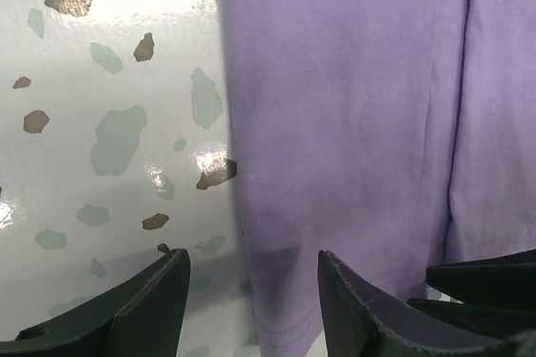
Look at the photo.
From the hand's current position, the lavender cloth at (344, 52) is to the right.
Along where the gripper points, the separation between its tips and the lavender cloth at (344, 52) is eight centimetres.
